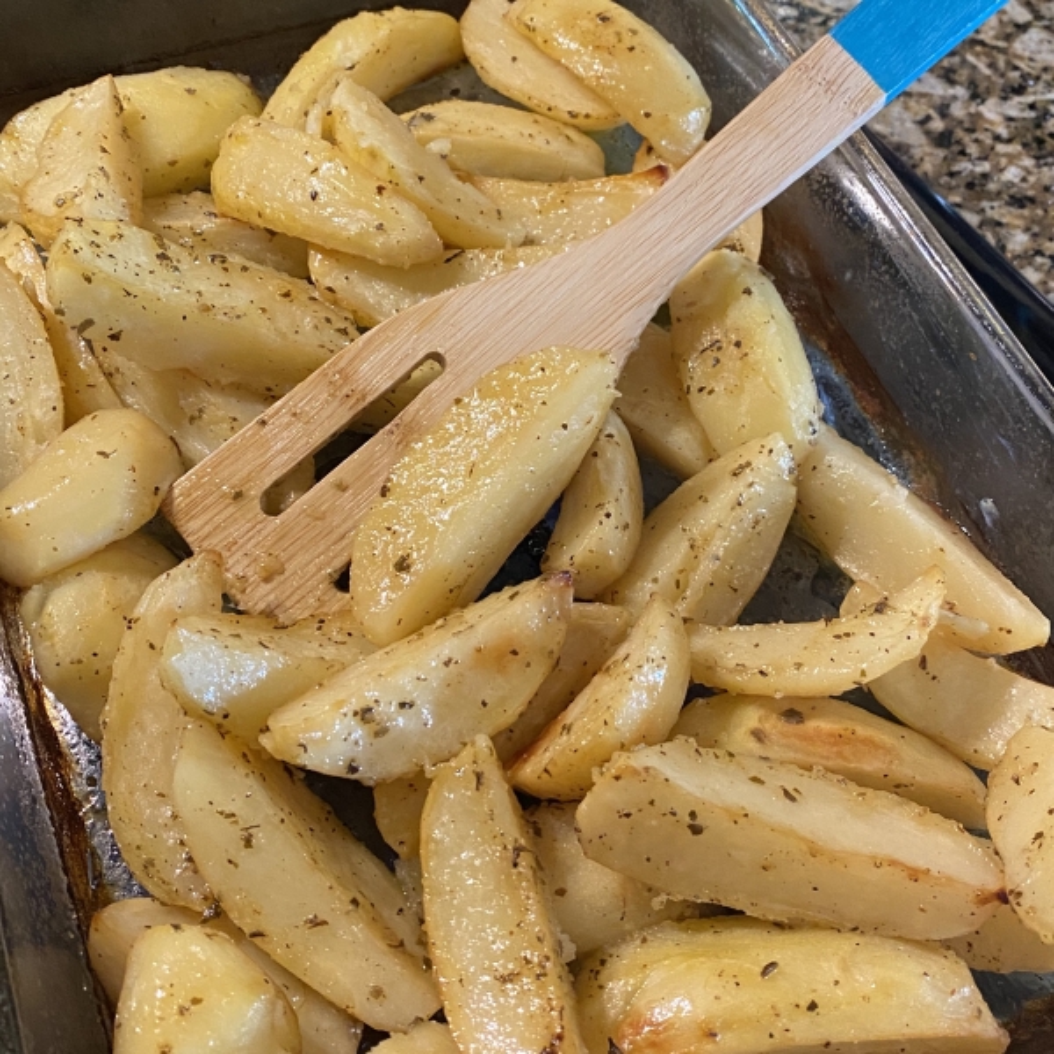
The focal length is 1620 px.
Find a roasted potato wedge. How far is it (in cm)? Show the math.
Location: (787, 842)
Opposite edges: (584, 800), (1002, 891)
Size in the image = sqrt((1002 - 584)**2 + (891 - 800)**2) = 428 px
Real size ~ 9.2 cm
Distance = focal length * real size / size in the image = 1620 * 9.2 / 428 = 34.8 cm
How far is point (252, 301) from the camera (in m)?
0.41
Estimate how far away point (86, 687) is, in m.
0.39
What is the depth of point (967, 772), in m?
0.39
